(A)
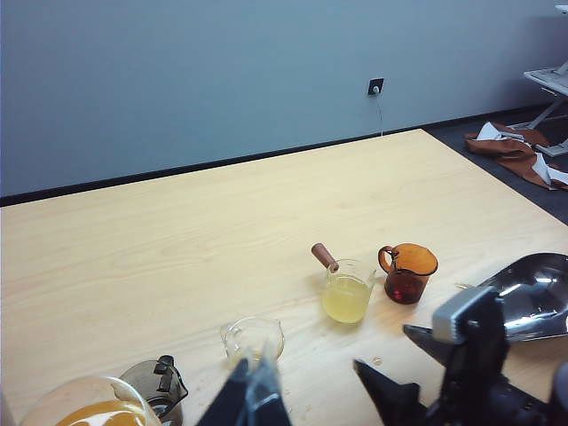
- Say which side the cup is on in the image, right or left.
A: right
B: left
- A
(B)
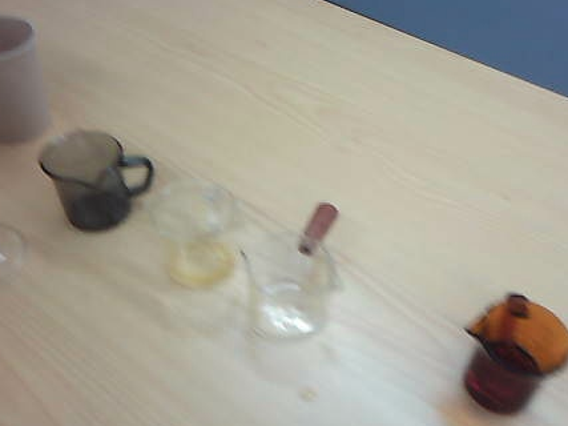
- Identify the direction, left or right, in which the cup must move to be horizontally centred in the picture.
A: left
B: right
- B
